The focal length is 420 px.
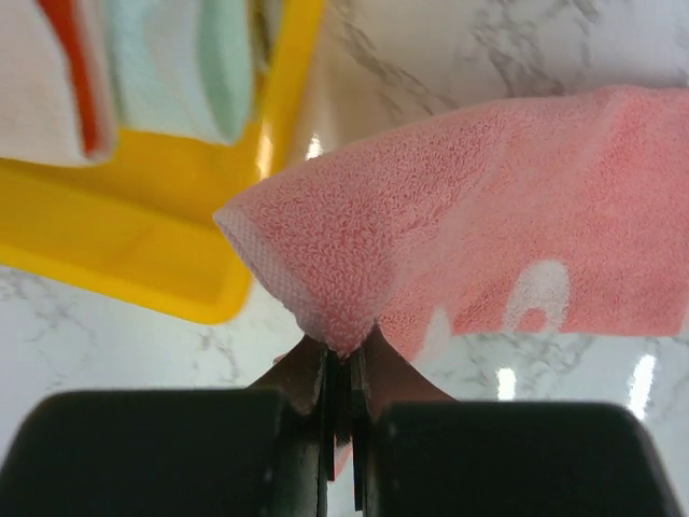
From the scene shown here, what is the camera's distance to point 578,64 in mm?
195

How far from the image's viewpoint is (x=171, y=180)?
22.6 centimetres

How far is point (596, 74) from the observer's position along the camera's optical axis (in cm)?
19.6

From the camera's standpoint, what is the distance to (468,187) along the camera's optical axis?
14.5cm

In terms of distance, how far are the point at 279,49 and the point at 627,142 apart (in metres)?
0.158

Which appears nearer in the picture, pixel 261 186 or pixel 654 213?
pixel 261 186

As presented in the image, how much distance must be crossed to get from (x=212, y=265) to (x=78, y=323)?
13.5cm

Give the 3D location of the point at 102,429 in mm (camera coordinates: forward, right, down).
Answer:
(32, -19, 13)

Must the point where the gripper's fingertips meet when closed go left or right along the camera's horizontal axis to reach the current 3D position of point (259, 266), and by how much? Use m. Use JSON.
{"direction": "left", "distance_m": 0.022}

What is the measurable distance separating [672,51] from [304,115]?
6.81 inches

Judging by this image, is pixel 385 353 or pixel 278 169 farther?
pixel 278 169

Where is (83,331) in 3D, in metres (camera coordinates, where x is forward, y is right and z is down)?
(0.275, -0.176, 0.047)

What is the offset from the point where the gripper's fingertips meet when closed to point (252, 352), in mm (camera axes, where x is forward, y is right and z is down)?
(126, -63, 42)

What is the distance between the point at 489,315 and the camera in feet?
0.720

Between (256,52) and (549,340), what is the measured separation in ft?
0.752

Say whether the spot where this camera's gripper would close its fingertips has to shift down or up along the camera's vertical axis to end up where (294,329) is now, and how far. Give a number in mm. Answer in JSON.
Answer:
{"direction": "down", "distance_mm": 25}

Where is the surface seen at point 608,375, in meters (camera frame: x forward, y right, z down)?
(0.271, 0.167, 0.075)

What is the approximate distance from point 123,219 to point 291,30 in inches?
5.39

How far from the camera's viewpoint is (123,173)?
226 mm

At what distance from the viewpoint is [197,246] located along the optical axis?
21.9 cm

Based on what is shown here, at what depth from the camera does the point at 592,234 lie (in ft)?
0.682

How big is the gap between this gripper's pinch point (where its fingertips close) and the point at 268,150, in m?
0.067

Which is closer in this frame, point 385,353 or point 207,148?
point 385,353

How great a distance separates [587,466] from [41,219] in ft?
0.759

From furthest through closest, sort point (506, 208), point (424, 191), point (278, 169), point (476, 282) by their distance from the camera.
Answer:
point (476, 282) → point (506, 208) → point (278, 169) → point (424, 191)

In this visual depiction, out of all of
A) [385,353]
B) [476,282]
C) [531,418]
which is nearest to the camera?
[531,418]

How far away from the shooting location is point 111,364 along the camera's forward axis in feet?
0.937
